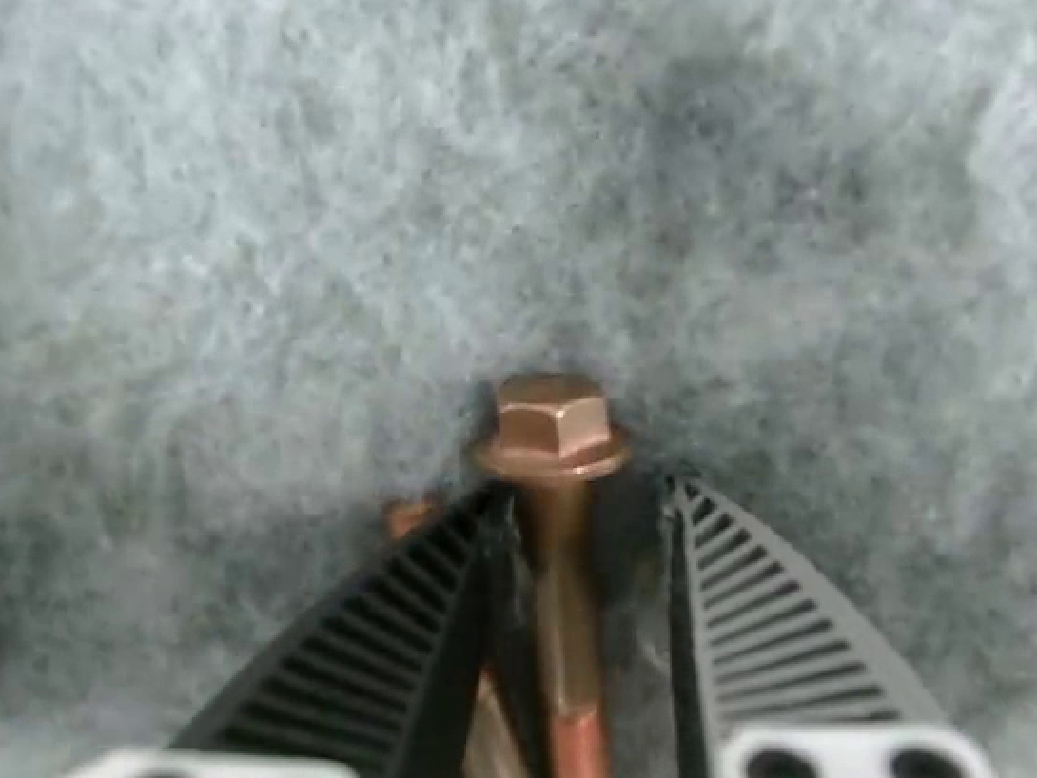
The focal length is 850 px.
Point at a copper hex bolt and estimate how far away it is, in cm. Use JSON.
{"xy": [554, 440], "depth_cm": 10.5}
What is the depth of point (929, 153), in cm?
10.0
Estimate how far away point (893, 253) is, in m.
0.10
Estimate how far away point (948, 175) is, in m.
0.10
